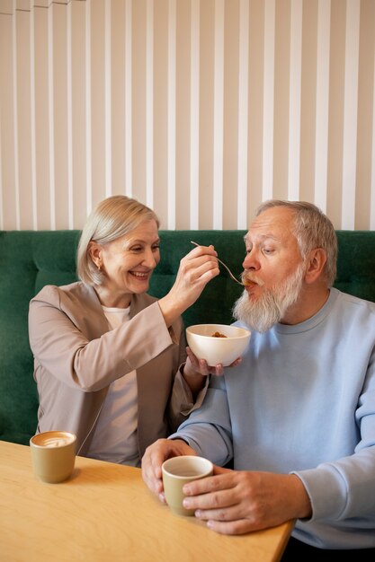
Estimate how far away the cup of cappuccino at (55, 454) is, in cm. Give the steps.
Edges: (52, 431), (52, 483)
Actual size ≈ 10.8 cm
Size in the image = 483 - 431 = 52 px
Focal length ≈ 450 px
Distance from the camera = focal length * actual size / size in the image = 450 * 10.8 / 52 = 93.5 cm
